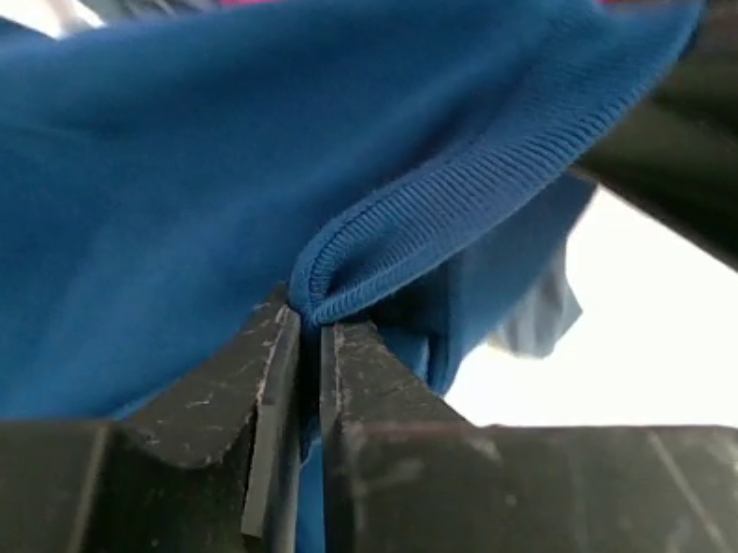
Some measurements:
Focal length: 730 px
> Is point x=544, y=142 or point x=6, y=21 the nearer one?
Point x=544, y=142.
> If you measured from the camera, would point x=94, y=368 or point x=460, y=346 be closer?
Point x=460, y=346.
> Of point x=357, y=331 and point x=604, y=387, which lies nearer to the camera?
Point x=357, y=331.
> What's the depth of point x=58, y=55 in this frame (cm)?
16.4 cm.
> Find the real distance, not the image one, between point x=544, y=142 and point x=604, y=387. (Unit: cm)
35.6 cm.
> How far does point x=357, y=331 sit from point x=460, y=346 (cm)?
3.7 cm.
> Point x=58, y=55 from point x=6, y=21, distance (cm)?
18.8 cm.
